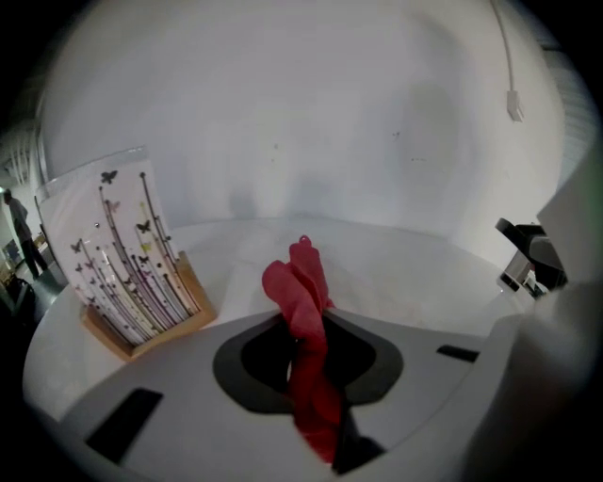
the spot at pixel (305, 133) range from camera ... 23.2 cm
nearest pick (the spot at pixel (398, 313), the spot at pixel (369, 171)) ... the spot at pixel (398, 313)
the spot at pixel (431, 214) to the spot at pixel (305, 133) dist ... 38.0 cm
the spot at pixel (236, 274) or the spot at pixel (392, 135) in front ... the spot at pixel (236, 274)
